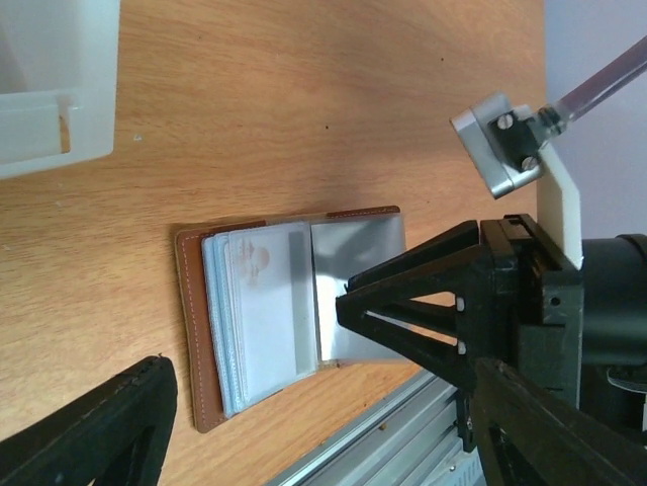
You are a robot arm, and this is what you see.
Q1. how far is the white bin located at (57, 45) in front of gripper along the direction its pointing
A rough figure will do.
A1. Approx. 6 cm

Q2. Test item: indicate whether the white bin is located left or right of the gripper.
A2. Left

Q3. Is it an upward or downward move in the gripper's image to point at the white bin?
A3. Up

